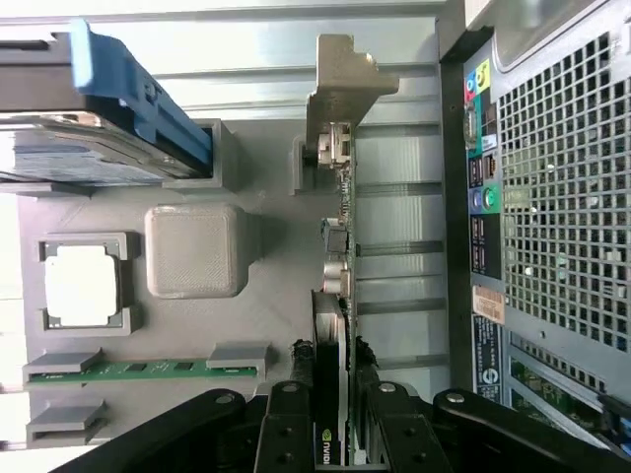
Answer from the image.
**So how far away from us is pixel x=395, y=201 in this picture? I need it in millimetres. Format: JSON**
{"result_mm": 265}

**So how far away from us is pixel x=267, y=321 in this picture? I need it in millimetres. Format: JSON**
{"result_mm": 262}

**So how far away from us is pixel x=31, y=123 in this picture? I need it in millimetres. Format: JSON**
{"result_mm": 107}

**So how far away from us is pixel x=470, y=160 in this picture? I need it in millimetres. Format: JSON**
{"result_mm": 238}

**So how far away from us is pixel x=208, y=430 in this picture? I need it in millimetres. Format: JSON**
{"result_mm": 90}

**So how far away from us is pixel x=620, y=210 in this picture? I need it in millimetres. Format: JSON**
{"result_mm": 131}

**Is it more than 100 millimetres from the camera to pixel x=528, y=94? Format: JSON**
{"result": true}

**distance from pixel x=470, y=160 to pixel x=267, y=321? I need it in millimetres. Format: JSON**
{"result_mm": 167}

